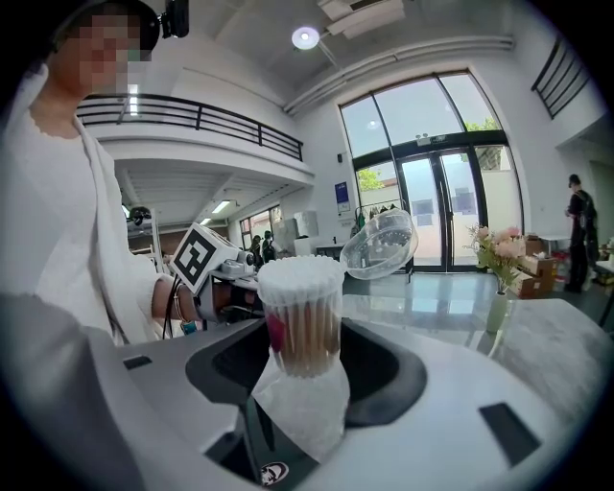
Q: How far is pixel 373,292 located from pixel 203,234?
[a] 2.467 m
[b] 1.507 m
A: a
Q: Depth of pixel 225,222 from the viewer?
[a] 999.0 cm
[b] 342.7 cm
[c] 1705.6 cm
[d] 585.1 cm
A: d
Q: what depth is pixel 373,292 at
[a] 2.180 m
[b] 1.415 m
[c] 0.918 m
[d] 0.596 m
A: a
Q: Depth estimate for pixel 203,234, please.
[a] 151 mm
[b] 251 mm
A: a
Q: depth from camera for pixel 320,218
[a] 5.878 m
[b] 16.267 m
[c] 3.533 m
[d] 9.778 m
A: c
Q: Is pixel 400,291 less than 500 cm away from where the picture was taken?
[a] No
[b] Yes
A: b
